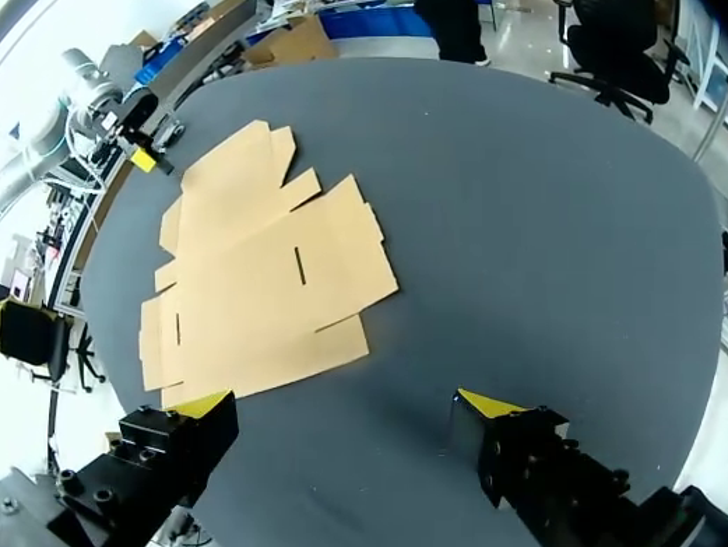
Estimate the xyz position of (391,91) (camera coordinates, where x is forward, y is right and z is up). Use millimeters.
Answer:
(345, 41, 247)

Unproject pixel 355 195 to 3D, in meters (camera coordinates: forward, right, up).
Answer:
(0.296, -0.008, 0.080)

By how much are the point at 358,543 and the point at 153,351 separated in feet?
1.16

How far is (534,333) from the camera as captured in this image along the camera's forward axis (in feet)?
0.65

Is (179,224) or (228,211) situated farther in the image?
(179,224)

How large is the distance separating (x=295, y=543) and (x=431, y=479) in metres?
0.15

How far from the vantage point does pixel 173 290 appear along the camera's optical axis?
34.8cm

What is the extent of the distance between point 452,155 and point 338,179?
124 mm

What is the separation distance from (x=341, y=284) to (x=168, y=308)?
263mm

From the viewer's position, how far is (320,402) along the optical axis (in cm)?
23.3

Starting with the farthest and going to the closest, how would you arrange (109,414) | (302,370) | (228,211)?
1. (109,414)
2. (228,211)
3. (302,370)

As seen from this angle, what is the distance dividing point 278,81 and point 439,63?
0.30 metres

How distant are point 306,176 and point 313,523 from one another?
1.196 feet

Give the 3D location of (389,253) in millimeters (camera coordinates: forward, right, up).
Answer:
(261, 22, 17)

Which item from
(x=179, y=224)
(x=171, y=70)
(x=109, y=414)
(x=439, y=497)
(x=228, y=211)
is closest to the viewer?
(x=439, y=497)

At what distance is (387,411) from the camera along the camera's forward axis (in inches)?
8.39

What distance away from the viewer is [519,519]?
5.68 inches

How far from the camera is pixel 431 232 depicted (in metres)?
0.26

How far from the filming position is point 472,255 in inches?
9.30

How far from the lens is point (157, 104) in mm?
363

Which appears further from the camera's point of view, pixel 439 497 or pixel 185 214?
pixel 185 214

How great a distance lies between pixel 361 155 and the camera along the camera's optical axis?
315 mm

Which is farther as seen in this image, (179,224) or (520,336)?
(179,224)
